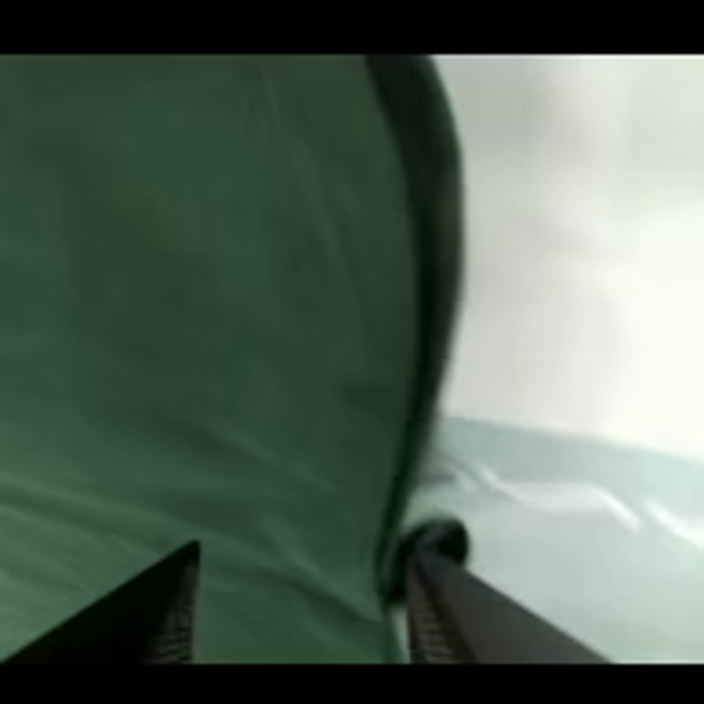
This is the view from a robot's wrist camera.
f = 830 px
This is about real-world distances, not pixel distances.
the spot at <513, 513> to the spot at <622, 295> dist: 7.2 centimetres
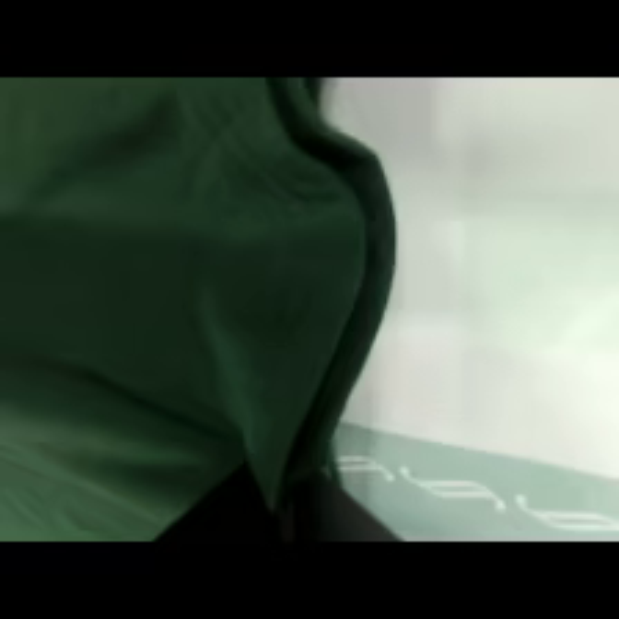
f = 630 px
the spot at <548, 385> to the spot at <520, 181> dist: 6.1 centimetres
